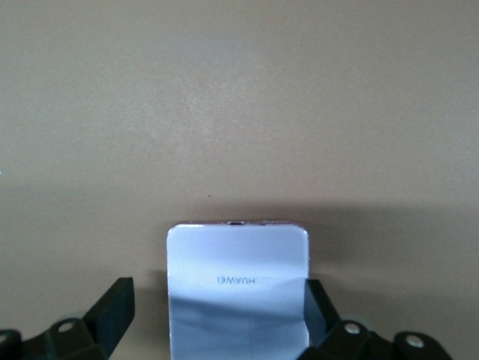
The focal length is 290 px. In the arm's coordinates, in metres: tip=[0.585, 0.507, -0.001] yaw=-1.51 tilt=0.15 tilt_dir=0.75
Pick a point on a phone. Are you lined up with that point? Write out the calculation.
Phone: at (239, 289)
Going straight down, the gripper lands at: (222, 286)
Offset right in the picture ≈ 0.011 m
Offset up in the picture ≈ 0.003 m
Picture right, in the arm's axes = (cos(yaw), sin(yaw)) = (cos(-1.51), sin(-1.51)) = (0.061, -0.998)
Picture up, in the arm's axes = (-sin(yaw), cos(yaw)) = (0.998, 0.061)
Move = offset right × picture right + offset up × picture up = 0.011 × (0.061, -0.998) + 0.003 × (0.998, 0.061) = (0.004, -0.011) m
Goal = tip + move = (0.585, 0.507) + (0.004, -0.011) = (0.589, 0.496) m
Distance to move = √(0.004² + (-0.011)²) = 0.012 m
Lined up (within 0.02 m)? 0.012 < 0.02, so yes
